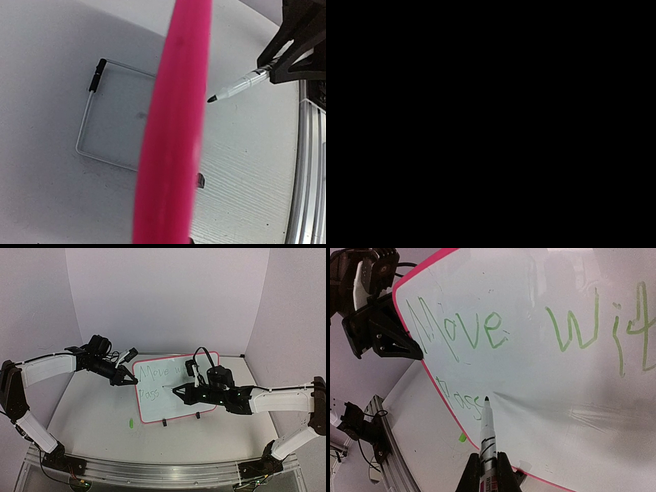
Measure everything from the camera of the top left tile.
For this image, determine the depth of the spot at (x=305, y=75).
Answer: Depth: 17.7 centimeters.
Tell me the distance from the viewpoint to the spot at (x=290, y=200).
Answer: Maybe 35.6 centimeters.
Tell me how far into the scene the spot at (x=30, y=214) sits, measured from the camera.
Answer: Looks like 24.2 centimeters.
